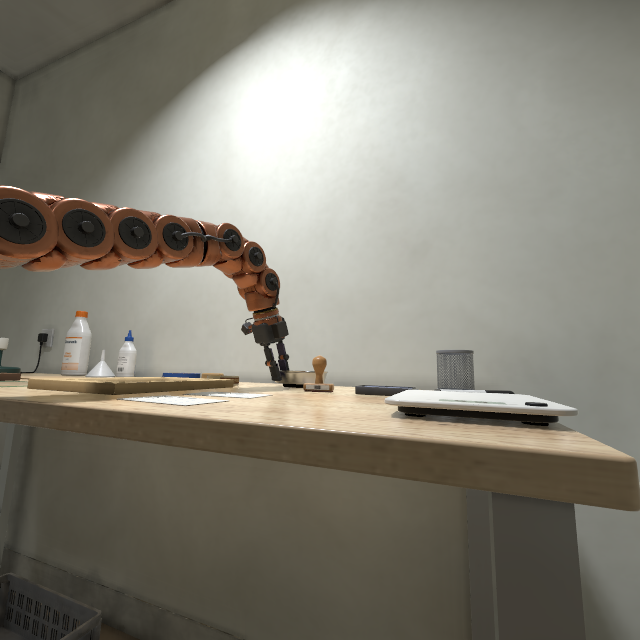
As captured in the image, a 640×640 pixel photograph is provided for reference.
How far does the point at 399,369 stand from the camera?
910 millimetres

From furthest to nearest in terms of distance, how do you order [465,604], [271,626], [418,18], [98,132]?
[98,132] → [418,18] → [271,626] → [465,604]

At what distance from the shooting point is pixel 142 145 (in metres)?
1.466

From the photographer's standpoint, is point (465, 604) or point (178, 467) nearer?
point (465, 604)

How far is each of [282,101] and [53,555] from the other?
196.1 centimetres

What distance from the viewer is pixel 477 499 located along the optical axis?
73.6 centimetres

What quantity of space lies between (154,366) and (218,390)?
2.374 feet

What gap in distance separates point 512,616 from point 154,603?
1.324 m

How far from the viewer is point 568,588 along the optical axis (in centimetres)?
21.7

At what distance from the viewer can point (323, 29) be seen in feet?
3.897

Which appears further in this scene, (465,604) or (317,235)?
(317,235)

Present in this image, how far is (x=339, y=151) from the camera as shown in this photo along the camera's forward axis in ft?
3.564

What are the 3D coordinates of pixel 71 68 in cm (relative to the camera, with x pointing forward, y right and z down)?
(178.6, -135.7, -137.3)

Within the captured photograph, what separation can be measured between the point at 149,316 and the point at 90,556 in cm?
91.6

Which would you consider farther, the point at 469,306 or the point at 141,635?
the point at 141,635

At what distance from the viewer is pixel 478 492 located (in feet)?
2.419

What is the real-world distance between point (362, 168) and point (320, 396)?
0.790m

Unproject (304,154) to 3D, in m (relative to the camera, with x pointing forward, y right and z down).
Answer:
(1.136, -0.054, -0.575)

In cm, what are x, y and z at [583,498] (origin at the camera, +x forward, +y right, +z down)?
(19.4, 15.6, 10.6)

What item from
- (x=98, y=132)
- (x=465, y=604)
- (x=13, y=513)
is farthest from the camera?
(x=98, y=132)

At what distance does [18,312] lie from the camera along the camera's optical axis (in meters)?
1.624

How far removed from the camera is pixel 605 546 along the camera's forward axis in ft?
2.293

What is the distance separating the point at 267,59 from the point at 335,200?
699 mm
